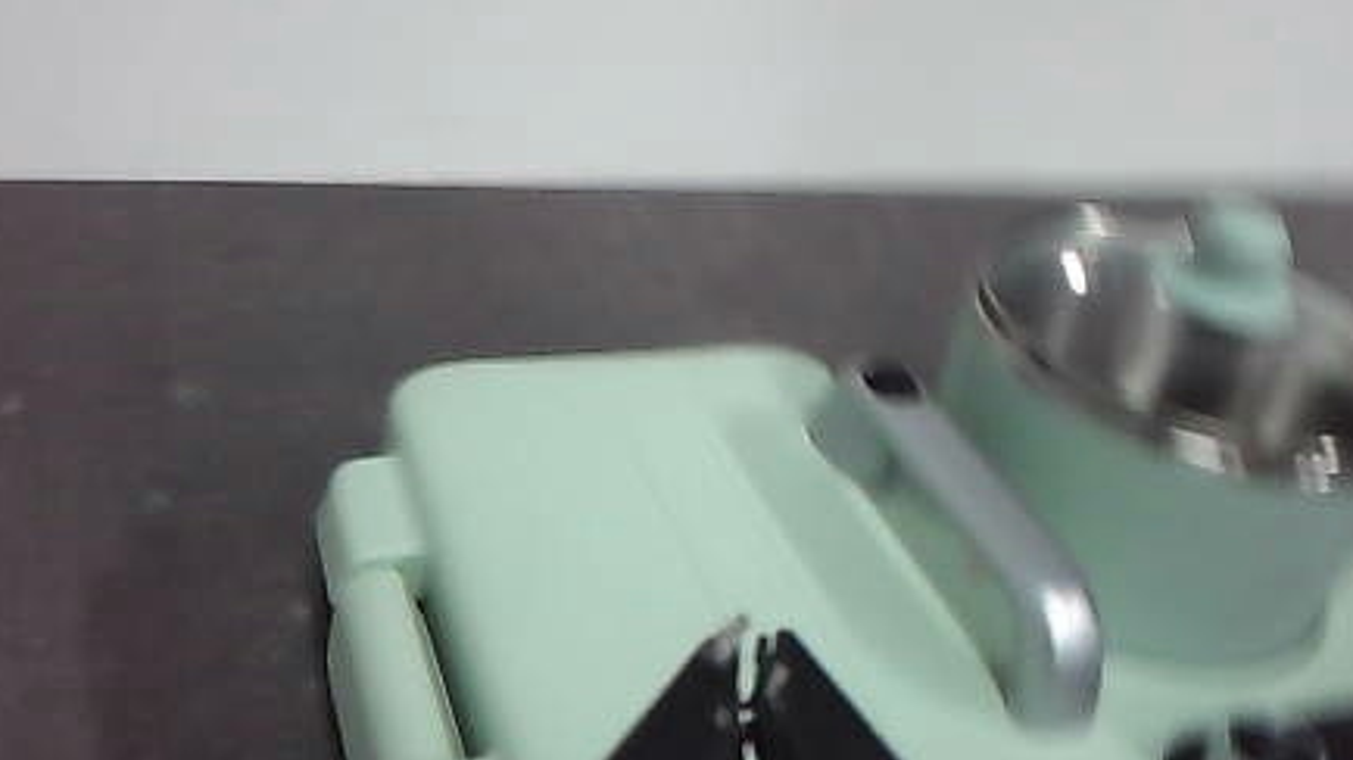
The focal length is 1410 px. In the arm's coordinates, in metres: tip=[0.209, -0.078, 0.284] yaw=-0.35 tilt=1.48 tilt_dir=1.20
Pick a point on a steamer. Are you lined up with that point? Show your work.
Steamer: pixel (1192, 496)
Spot straight below the gripper: below the picture
Gap right in the picture: about 0.154 m
Gap up in the picture: about 0.265 m
Picture right, in the arm's axes = (cos(yaw), sin(yaw)) = (cos(-0.35), sin(-0.35)) = (0.939, -0.343)
Picture up, in the arm's axes = (-sin(yaw), cos(yaw)) = (0.343, 0.939)
Move = gap right * picture right + gap up * picture up = 0.154 * (0.939, -0.343) + 0.265 * (0.343, 0.939) = (0.236, 0.196) m
Target = tip + move = (0.209, -0.078) + (0.236, 0.196) = (0.445, 0.118) m
Distance to move = sqrt(0.236^2 + 0.196^2) = 0.307 m
Lined up (within 0.02 m)? 0.307 >= 0.02, so no
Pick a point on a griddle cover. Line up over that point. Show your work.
Griddle cover: pixel (618, 562)
Spot straight below the gripper: below the picture
Gap right in the picture: about -0.013 m
Gap up in the picture: about 0.241 m
Picture right, in the arm's axes = (cos(yaw), sin(yaw)) = (cos(-0.35), sin(-0.35)) = (0.939, -0.343)
Picture up, in the arm's axes = (-sin(yaw), cos(yaw)) = (0.343, 0.939)
Move = gap right * picture right + gap up * picture up = -0.013 * (0.939, -0.343) + 0.241 * (0.343, 0.939) = (0.070, 0.231) m
Target = tip + move = (0.209, -0.078) + (0.070, 0.231) = (0.279, 0.153) m
Distance to move = sqrt(0.070^2 + 0.231^2) = 0.241 m
Lined up before moving (within 0.02 m)? 0.241 >= 0.02, so no
